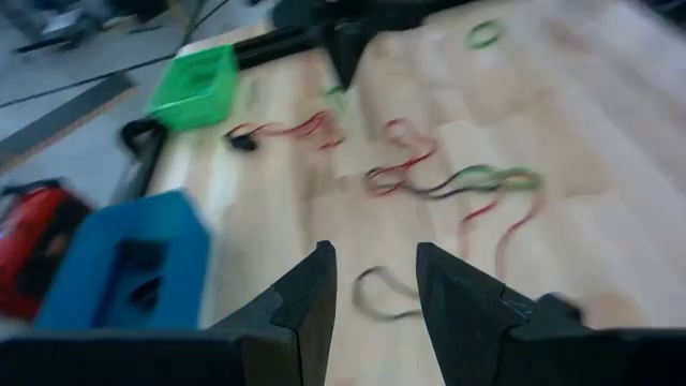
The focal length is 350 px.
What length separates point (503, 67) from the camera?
0.47 meters

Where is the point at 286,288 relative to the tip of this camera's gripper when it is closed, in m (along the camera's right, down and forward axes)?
(-0.023, 0.000, -0.036)

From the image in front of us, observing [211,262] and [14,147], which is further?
[14,147]

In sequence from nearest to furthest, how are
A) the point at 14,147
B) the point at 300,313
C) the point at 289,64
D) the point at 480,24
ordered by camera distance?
the point at 300,313, the point at 480,24, the point at 289,64, the point at 14,147

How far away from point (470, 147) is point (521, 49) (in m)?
0.20

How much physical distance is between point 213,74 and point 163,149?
0.574ft

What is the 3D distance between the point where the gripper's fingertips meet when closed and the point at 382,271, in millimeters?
228

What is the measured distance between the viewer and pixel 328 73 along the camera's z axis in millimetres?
561

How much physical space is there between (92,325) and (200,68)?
451mm

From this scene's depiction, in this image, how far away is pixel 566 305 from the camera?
0.836ft

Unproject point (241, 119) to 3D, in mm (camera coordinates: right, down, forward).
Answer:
(-163, -120, 540)

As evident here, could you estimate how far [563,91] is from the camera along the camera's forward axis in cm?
41.3

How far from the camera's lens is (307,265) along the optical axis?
0.09 m

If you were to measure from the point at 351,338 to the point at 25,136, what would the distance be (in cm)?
342.4

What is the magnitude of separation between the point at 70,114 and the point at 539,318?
3.46 m

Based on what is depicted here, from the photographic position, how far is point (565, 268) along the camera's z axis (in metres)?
0.29

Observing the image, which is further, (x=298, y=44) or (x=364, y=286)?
(x=298, y=44)

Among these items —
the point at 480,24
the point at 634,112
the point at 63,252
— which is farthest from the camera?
the point at 63,252

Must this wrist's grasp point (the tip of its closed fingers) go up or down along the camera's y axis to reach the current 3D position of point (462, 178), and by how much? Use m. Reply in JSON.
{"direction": "up", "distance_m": 0.038}

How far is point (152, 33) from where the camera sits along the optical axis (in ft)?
10.85

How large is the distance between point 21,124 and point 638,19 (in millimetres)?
3775

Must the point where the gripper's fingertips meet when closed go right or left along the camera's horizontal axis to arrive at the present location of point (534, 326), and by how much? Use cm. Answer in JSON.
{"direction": "right", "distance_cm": 2.1}

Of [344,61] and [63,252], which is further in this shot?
[63,252]

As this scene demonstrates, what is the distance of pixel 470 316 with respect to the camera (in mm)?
70

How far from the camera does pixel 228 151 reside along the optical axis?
49.9 cm

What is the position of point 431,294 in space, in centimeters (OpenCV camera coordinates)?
(2.2, 2.6, 9.1)

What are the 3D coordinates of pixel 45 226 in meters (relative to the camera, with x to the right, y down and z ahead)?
(-1.187, 0.120, 1.356)
